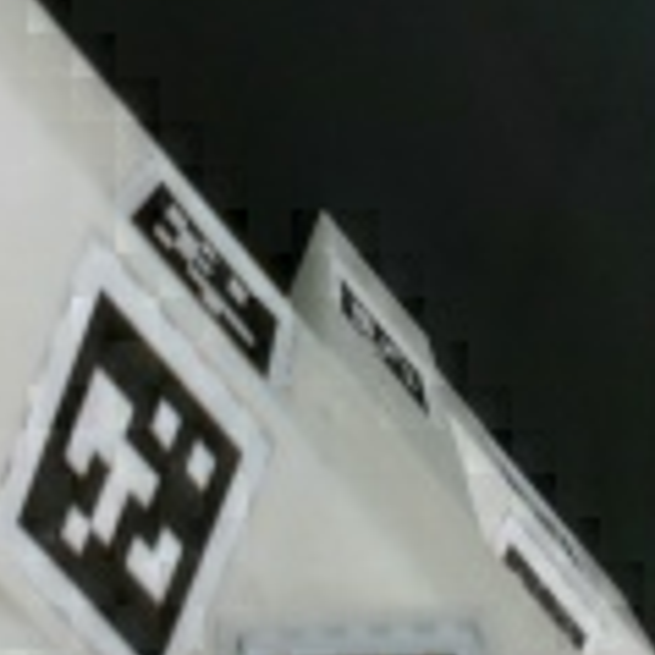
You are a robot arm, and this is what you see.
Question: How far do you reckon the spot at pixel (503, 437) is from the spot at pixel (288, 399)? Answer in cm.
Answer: Roughly 11.0 cm.

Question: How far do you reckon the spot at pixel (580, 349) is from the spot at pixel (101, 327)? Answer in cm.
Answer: Roughly 13.1 cm.

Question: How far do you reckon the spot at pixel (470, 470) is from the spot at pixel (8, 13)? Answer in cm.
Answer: Roughly 10.5 cm.

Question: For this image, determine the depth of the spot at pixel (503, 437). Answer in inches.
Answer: The camera is 8.0 in from the spot at pixel (503, 437).

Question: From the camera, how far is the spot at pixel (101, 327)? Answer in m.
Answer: Somewhere near 0.098 m.

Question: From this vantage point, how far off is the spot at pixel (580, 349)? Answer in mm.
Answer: Around 200 mm.

